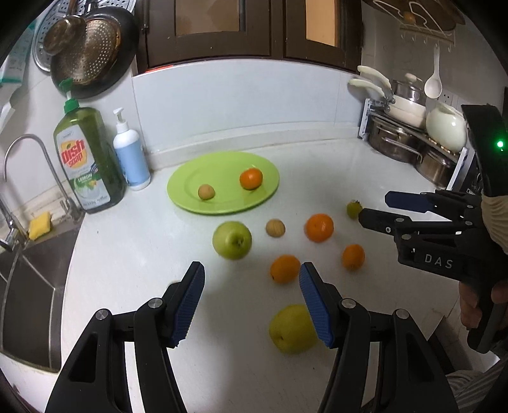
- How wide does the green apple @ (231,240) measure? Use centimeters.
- 4.9 cm or so.
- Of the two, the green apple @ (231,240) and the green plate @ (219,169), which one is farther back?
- The green plate sits farther back.
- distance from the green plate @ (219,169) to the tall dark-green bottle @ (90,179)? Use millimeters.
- Close to 284 mm.
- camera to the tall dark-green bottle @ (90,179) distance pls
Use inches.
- It's 11.2 in away.
